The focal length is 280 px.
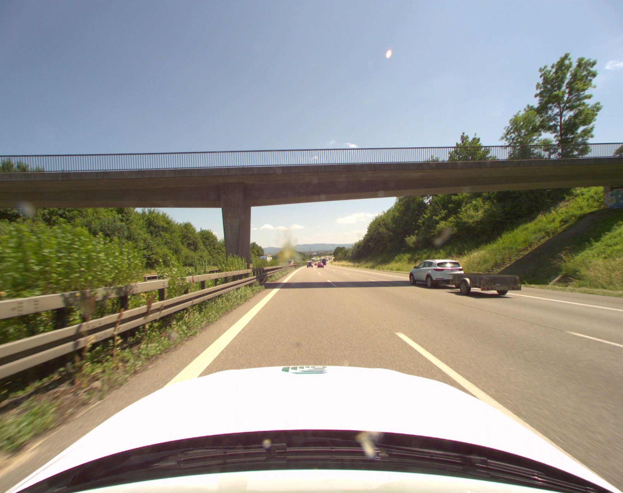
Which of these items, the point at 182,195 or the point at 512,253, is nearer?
the point at 182,195

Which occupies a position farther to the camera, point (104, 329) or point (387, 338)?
point (387, 338)

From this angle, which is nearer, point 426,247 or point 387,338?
point 387,338

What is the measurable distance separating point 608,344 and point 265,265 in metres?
21.1

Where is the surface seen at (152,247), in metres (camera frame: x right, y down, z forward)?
(-26.12, 0.20, 44.51)

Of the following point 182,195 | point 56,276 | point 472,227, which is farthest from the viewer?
point 472,227

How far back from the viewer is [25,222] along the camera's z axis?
91.5ft

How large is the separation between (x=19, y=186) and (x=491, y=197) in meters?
48.4

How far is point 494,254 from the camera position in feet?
89.0

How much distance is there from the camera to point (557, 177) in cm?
2101

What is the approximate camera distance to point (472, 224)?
34.7 metres

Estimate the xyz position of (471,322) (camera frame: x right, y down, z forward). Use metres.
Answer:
(3.97, 1.88, 7.04)

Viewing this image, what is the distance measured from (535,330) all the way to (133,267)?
8327mm

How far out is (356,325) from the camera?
6704mm

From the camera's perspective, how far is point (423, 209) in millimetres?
59143

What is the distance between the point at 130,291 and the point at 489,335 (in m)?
6.94

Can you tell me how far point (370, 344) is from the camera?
5025 mm

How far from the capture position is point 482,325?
6693 mm

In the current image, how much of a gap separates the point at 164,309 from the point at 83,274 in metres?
1.92

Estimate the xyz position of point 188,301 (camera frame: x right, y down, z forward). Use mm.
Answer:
(-3133, 1374, 6867)

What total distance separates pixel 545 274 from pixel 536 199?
17.2 metres

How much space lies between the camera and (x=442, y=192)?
2156cm

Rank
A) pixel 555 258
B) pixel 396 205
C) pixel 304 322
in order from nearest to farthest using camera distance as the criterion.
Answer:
pixel 304 322
pixel 555 258
pixel 396 205
